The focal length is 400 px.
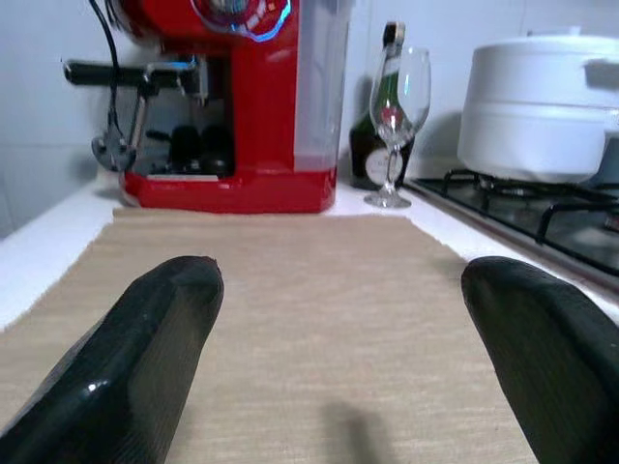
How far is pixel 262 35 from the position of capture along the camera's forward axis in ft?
1.324

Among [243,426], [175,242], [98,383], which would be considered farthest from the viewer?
[175,242]

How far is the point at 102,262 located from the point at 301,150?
0.241 metres

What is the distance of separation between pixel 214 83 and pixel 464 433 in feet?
1.476

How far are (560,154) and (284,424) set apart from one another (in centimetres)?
49.3

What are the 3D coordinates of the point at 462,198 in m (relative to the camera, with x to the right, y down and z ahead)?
(0.208, -0.048, 0.548)

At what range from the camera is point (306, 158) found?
461 mm

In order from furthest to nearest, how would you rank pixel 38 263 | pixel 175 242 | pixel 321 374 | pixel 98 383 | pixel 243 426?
pixel 175 242 → pixel 38 263 → pixel 321 374 → pixel 243 426 → pixel 98 383

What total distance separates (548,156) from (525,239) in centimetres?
16.5

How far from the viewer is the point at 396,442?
0.163 m

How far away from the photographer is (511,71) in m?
0.494

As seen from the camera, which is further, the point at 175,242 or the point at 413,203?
the point at 413,203

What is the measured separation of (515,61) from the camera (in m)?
0.490

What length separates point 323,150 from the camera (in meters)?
0.473

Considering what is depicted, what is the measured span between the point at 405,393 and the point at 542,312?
0.133 m

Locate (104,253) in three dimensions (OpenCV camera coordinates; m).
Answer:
(-0.177, 0.018, 0.332)

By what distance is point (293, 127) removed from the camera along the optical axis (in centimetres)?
44.4

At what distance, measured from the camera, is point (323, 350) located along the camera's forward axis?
0.716ft

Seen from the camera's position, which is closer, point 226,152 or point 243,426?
point 243,426

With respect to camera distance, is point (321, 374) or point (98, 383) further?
point (321, 374)

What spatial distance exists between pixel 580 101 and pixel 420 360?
43.8 cm

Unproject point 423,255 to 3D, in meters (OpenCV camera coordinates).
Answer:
(0.102, 0.021, 0.367)

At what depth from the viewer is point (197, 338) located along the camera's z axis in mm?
88
